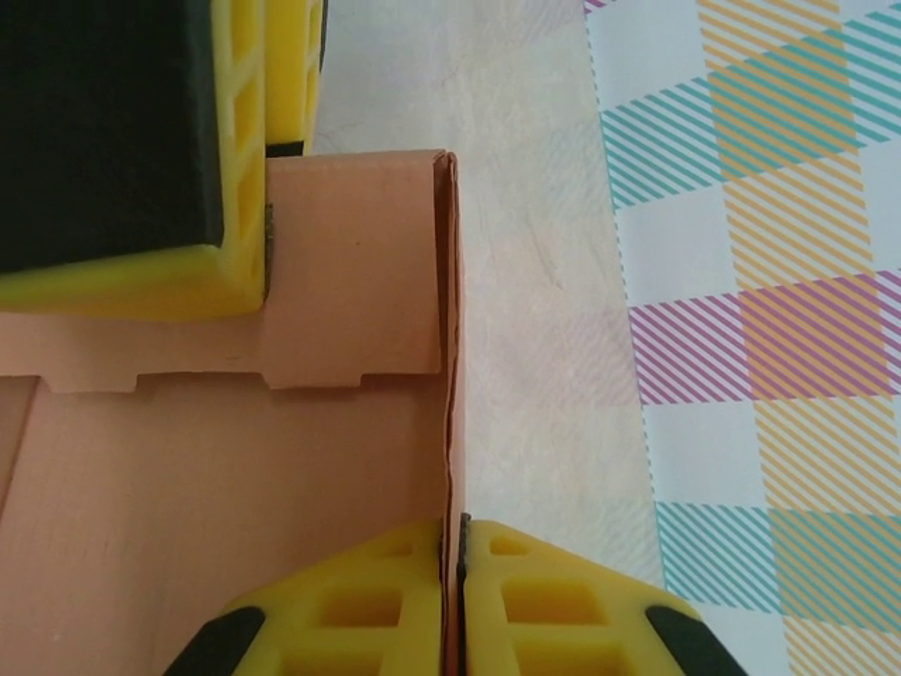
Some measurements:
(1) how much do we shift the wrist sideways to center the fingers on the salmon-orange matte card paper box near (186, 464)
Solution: left: 5.7cm
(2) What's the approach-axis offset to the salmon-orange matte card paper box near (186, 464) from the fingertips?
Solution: 2.6cm
